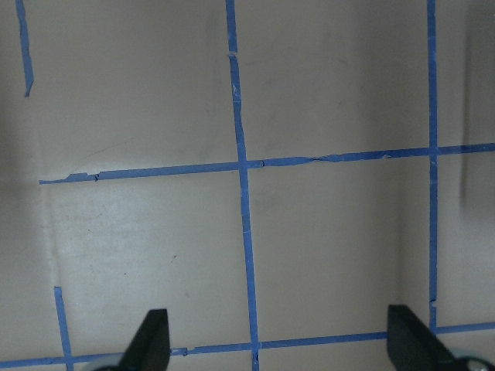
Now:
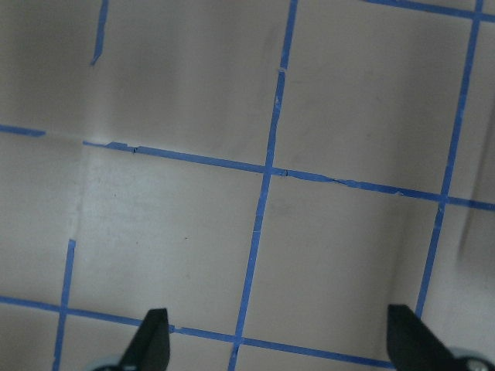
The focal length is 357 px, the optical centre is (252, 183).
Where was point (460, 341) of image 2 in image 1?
[482, 291]
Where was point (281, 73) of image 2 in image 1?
[232, 57]
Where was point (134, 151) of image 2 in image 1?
[96, 179]
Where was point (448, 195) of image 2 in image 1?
[438, 145]
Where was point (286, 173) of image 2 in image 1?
[263, 163]
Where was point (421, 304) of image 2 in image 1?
[435, 264]
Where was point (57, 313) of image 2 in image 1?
[63, 364]
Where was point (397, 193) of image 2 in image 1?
[384, 157]
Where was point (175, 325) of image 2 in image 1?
[188, 346]
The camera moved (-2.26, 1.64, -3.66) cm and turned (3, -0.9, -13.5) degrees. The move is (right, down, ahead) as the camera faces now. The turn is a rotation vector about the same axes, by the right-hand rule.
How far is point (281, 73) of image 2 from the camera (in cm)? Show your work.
Match in image 1: (232, 57)
Lens distortion: small
With the camera's turn undone = (232, 57) rotated by (-3, 0.9, 13.5) degrees = (265, 77)
Disparity in x = 265 - 281 = -16 px
Pixels from centre = 265 - 252 = 13 px
Depth = (focal length * move right - pixels from centre * move ahead) / disparity = (357 * (-2.26) - 13 * (-3.66)) / (-16) = (-806.82 - (-47.58)) / (-16) = -759.24 / (-16) = 47.5 cm
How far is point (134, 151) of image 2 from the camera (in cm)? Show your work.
Match in image 1: (96, 179)
Lens distortion: small
With the camera's turn undone = (96, 179) rotated by (-3, 0.9, 13.5) degrees = (106, 162)
Disparity in x = 106 - 134 = -28 px
Pixels from centre = 106 - 252 = -146 px
Depth = (focal length * move right - pixels from centre * move ahead) / disparity = (357 * (-2.26) - (-146) * (-3.66)) / (-28) = (-806.82 - 534.36) / (-28) = -1341.18 / (-28) = 47.9 cm
